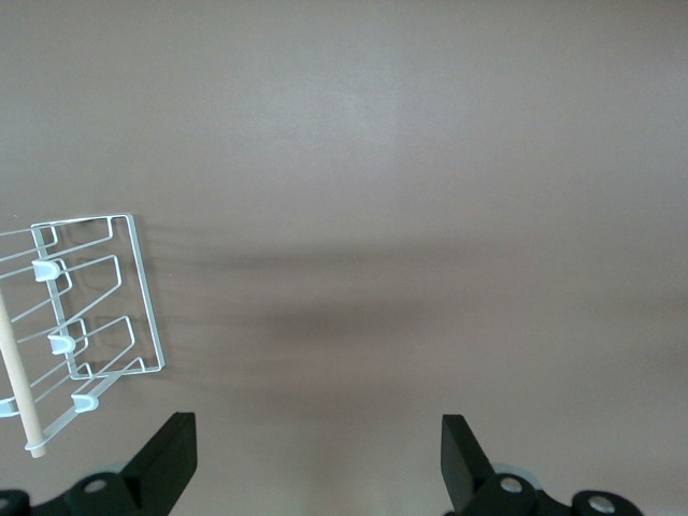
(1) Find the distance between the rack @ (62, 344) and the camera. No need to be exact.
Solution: around 17in
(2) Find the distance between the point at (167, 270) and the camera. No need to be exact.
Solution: around 23in
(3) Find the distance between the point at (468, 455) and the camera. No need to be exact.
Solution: around 5in
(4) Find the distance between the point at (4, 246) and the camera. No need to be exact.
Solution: around 22in
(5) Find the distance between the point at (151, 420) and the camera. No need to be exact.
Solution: around 25in
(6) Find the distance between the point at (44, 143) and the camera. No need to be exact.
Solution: around 21in
